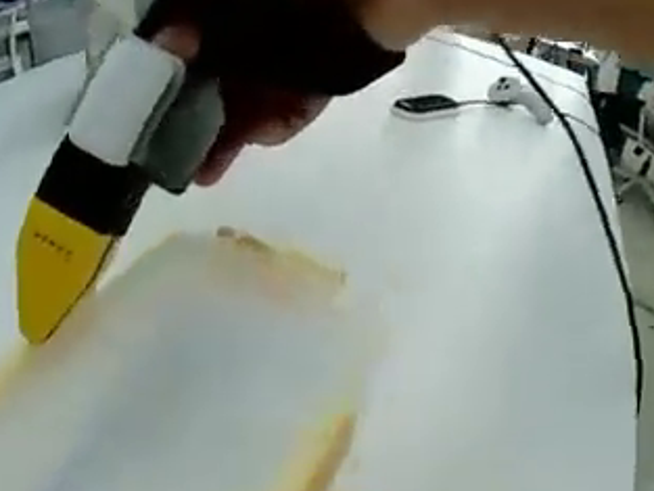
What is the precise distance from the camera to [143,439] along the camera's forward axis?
18.7 cm

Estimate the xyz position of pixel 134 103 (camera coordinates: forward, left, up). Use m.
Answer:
(0.102, 0.049, 0.037)

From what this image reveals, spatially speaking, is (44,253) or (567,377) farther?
(567,377)

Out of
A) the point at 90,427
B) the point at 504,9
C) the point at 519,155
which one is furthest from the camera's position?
the point at 519,155

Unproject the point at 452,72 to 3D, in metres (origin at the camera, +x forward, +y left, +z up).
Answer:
(0.895, -0.262, 0.389)

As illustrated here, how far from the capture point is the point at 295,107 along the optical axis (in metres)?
0.173

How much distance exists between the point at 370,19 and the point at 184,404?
7.57 inches

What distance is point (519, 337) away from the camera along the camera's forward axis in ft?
0.866

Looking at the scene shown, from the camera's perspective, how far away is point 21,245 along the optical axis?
0.104 m

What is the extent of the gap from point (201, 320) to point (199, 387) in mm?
48

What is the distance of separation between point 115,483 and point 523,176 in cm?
48.7

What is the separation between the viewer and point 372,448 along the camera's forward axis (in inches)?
7.71

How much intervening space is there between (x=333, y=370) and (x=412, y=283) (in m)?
0.096

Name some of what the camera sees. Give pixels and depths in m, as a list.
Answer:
- table [494, 274]: 0.315 m
- container [147, 450]: 0.184 m

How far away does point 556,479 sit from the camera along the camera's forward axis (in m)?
0.181

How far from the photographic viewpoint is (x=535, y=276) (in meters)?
0.318

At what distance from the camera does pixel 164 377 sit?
0.721 ft
